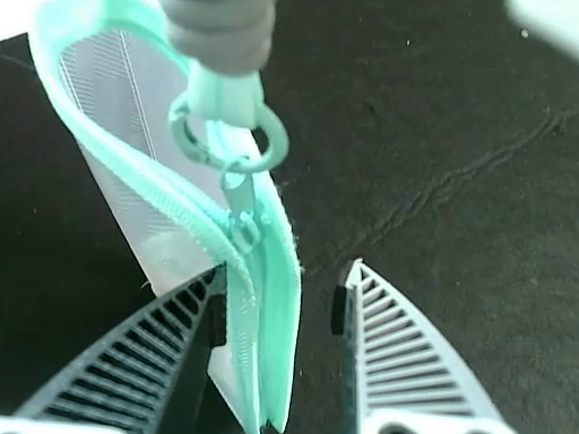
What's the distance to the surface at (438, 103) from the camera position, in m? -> approx. 0.406m
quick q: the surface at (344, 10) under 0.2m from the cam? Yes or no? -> no
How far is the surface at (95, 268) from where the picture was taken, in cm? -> approx. 31.9cm
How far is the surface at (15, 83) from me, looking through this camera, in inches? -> approx. 13.8in
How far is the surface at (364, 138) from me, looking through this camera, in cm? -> approx. 38.4cm
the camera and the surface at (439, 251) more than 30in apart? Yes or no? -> no
